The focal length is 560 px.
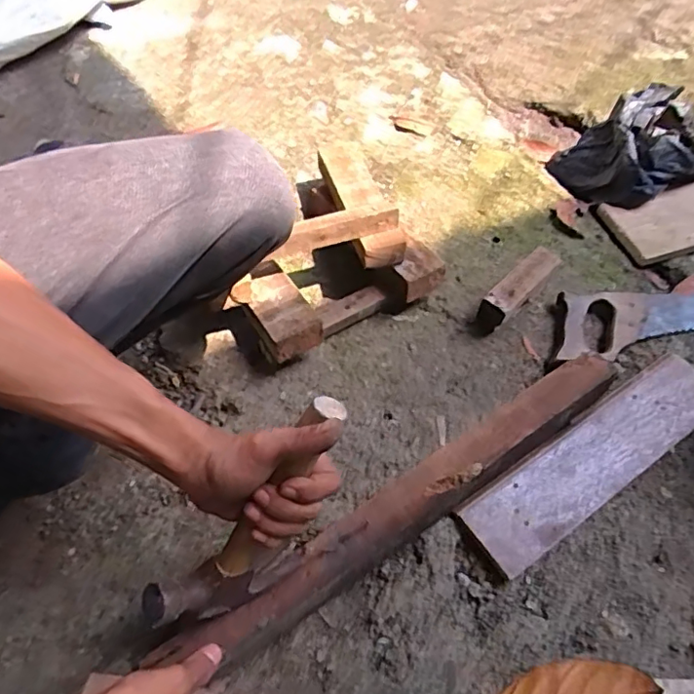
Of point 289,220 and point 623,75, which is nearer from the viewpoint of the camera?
point 289,220

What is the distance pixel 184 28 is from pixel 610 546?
1.08 meters

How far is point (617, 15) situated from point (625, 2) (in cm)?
4.6

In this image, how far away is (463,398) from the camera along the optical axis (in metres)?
0.67

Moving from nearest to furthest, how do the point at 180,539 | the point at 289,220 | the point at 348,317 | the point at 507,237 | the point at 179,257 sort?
1. the point at 179,257
2. the point at 289,220
3. the point at 180,539
4. the point at 348,317
5. the point at 507,237

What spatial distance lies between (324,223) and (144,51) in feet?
2.08

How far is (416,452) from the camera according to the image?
62.6 centimetres

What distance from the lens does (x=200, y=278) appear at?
0.45m

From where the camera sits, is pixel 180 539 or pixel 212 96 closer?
pixel 180 539

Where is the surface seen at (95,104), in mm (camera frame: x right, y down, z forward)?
(-418, -401, 909)

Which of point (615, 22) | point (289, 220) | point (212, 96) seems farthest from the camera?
point (615, 22)

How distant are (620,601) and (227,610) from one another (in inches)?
14.94

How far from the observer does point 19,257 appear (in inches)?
15.29

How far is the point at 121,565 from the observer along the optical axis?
544mm

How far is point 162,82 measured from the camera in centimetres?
94.0

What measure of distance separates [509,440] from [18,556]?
50.1cm

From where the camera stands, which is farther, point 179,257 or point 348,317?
point 348,317

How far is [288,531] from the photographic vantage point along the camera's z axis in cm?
41.1

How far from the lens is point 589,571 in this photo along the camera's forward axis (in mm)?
575

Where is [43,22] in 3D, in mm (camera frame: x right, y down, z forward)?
(-548, -584, 983)

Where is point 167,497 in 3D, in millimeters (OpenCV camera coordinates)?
(-191, 159, 591)

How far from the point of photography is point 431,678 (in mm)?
511

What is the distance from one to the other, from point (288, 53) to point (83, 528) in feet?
2.85
